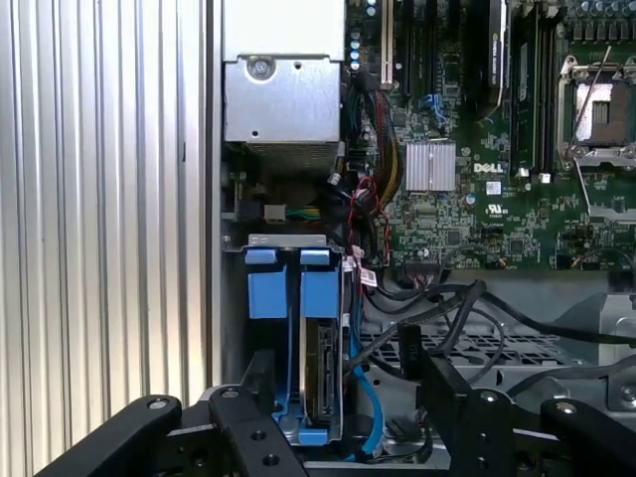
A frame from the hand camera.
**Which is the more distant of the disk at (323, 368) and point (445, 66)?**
Ranking the disk at (323, 368) and point (445, 66) by depth, the farther comes out as point (445, 66).

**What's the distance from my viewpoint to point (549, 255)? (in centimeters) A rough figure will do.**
Point (549, 255) has a depth from the camera of 36 centimeters.

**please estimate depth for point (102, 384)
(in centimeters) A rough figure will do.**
The camera sees point (102, 384) at a depth of 38 centimeters.

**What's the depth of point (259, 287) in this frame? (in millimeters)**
Point (259, 287) is at a depth of 223 millimeters.

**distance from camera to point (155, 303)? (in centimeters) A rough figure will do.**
The distance from the camera to point (155, 303) is 38 centimeters.

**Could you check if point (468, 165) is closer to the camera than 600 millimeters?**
Yes

